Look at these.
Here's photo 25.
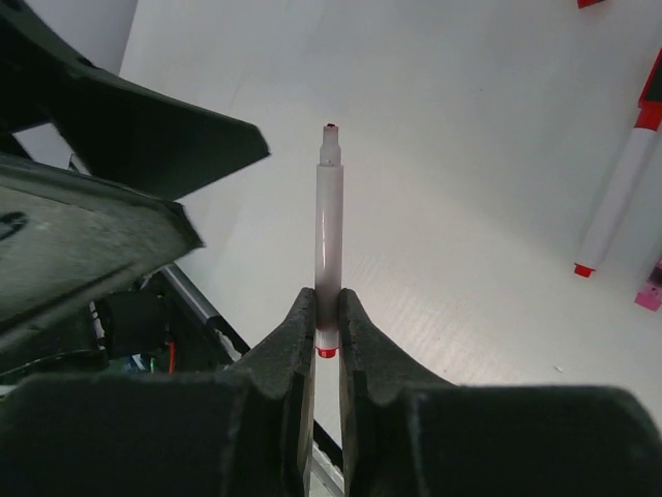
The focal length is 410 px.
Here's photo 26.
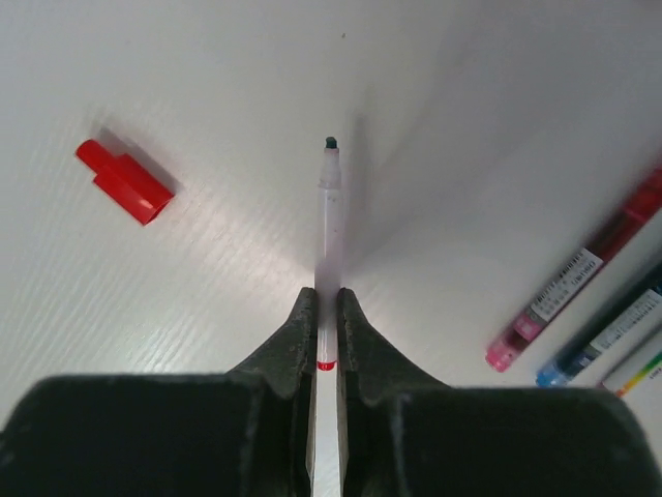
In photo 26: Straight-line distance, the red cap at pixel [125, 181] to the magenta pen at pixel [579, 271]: 17 cm.
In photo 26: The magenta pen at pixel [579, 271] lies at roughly 15 cm from the camera.
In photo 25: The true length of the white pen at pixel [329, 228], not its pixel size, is 8 cm.
